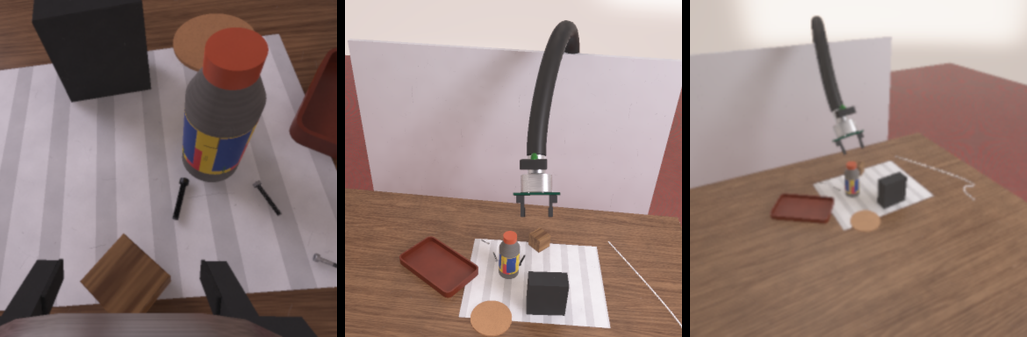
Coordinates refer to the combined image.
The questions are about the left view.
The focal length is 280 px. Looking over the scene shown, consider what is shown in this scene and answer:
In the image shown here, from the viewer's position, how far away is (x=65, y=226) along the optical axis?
0.214 meters

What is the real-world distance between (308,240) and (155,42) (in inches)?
9.40

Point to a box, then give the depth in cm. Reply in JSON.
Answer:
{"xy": [94, 39], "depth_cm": 21.2}

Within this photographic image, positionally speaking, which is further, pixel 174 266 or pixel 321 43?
pixel 321 43

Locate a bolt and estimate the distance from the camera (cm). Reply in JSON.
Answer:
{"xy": [181, 196], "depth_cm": 21.8}

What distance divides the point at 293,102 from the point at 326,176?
0.074 metres

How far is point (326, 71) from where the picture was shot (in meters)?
0.273

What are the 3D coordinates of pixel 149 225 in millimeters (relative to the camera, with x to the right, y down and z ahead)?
(-15, 44, 214)

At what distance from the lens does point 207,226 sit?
213 mm

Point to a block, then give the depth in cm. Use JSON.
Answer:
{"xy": [126, 279], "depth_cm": 16.1}

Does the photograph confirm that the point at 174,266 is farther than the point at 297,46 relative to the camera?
No

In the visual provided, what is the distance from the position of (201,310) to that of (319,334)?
0.072 m

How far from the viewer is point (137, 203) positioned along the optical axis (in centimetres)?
22.2

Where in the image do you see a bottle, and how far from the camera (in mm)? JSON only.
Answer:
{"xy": [223, 103], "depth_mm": 152}

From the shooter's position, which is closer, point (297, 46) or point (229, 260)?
point (229, 260)

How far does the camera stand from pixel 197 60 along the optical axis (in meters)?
0.284

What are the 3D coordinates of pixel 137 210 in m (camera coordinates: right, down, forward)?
(-0.025, 0.033, 0.219)

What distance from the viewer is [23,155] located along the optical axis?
243 mm

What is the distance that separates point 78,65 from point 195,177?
0.136 meters

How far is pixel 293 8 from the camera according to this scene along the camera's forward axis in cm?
32.0

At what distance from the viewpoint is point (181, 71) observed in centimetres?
28.3

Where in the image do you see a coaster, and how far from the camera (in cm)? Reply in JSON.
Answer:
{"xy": [197, 35], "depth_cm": 30.0}
